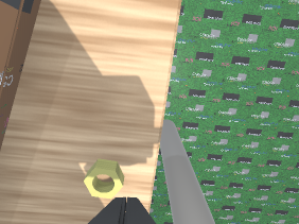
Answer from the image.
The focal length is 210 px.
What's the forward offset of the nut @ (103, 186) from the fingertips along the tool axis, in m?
About 0.029 m
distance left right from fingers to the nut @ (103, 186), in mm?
21 mm to the left
